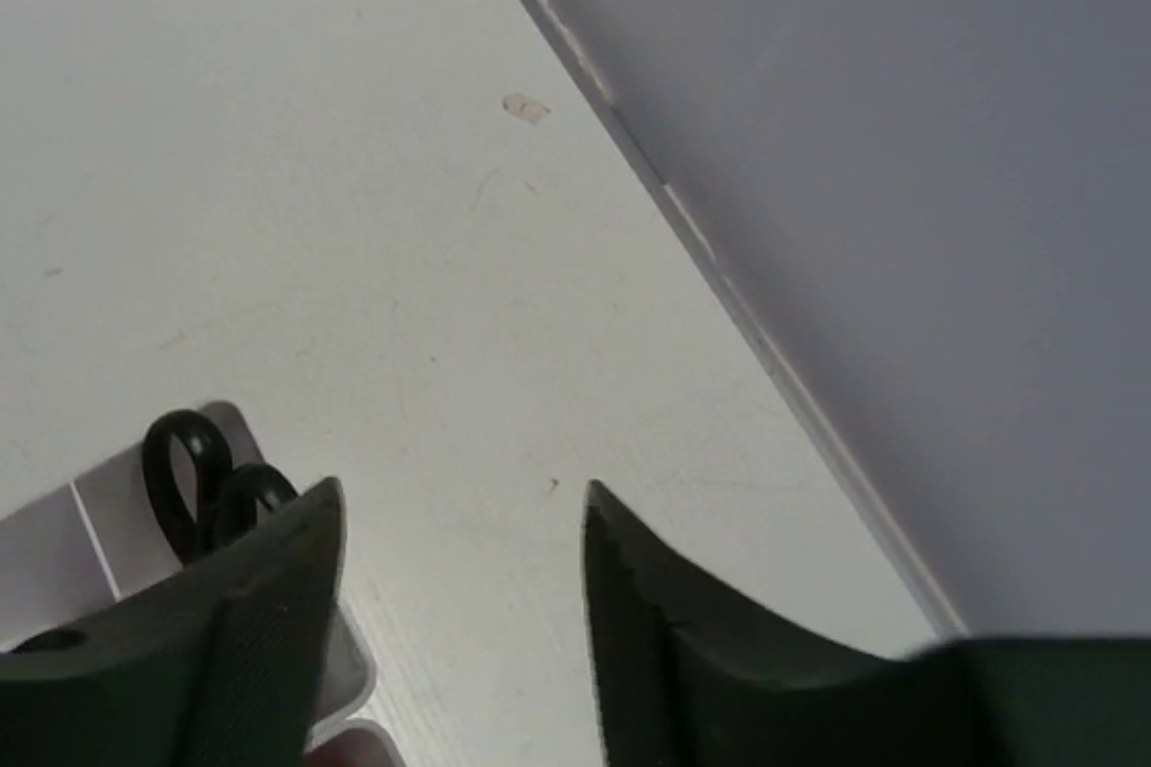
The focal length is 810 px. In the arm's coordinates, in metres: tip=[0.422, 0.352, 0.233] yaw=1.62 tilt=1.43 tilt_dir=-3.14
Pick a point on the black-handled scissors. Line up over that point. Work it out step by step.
Black-handled scissors: pixel (231, 492)
Spot straight below the gripper: (313, 706)
Gap right in the image ≈ -0.043 m
Gap up in the image ≈ 0.027 m
Image right, in the arm's axes = (cos(yaw), sin(yaw)) = (cos(1.62), sin(1.62)) = (-0.049, 0.999)
Image up, in the arm's axes = (-sin(yaw), cos(yaw)) = (-0.999, -0.049)
Move = gap right · image right + gap up · image up = -0.043 · (-0.049, 0.999) + 0.027 · (-0.999, -0.049) = (-0.025, -0.044) m
Goal = tip + move = (0.422, 0.352) + (-0.025, -0.044) = (0.397, 0.308) m
Length of the move = √((-0.025)² + (-0.044)²) = 0.051 m
Already lined up (within 0.02 m)? 0.051 ≥ 0.02, so no
